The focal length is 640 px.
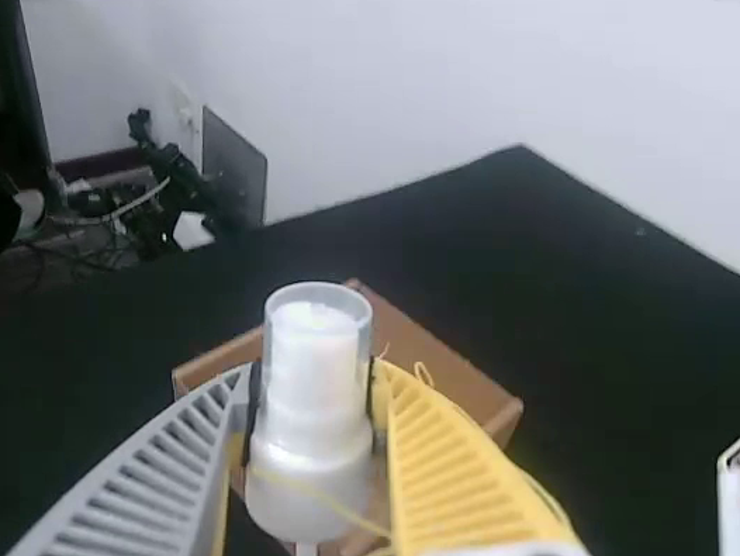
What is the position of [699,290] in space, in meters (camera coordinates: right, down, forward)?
(0.304, 0.011, 0.608)

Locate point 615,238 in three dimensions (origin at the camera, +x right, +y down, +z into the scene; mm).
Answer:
(246, -40, 656)

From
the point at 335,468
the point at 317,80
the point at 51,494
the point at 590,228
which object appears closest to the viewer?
the point at 335,468

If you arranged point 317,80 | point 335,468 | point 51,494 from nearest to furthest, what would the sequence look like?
1. point 335,468
2. point 51,494
3. point 317,80

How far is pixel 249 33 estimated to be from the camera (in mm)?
1201

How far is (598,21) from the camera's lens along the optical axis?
66.2 centimetres

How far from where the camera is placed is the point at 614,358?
530 mm

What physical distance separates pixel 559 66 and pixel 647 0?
11.7 cm

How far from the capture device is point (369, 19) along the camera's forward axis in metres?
0.928

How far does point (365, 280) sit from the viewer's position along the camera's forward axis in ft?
1.834

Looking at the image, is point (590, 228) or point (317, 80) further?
point (317, 80)

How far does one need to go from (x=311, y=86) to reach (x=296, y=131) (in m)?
0.113

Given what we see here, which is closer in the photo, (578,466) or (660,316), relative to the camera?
(578,466)

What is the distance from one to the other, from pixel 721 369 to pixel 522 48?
413 millimetres

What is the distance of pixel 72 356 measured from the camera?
17.73 inches

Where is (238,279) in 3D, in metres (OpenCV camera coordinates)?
(-0.111, 0.001, 0.535)

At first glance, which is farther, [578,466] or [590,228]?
[590,228]

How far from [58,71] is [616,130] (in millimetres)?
1476

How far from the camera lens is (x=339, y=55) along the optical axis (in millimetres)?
1013

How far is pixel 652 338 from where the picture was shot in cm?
55.2

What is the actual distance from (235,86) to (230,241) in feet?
2.791

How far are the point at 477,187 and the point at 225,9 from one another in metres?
0.797

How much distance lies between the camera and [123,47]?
1.666 meters
